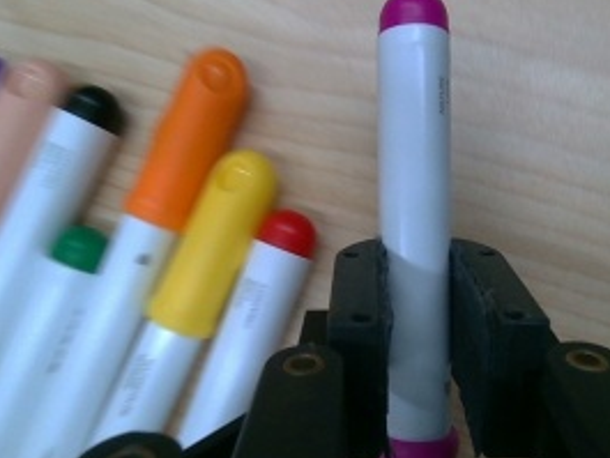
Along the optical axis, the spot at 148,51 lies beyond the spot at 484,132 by 22 mm.
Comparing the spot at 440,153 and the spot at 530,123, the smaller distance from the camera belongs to the spot at 440,153.
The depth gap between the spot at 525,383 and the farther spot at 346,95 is 68 mm.
